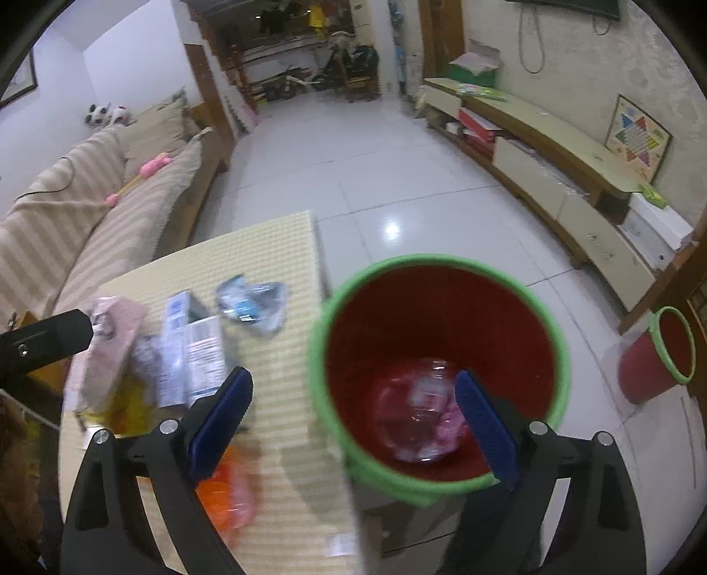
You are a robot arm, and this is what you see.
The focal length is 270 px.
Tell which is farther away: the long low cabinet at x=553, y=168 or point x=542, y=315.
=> the long low cabinet at x=553, y=168
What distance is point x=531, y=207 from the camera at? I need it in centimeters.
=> about 103.9 cm
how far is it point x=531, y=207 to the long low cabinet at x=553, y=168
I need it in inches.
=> about 11.0 in
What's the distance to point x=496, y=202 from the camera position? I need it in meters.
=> about 1.082 m
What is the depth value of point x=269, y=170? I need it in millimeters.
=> about 1576 mm
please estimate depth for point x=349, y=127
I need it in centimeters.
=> about 188.8 cm
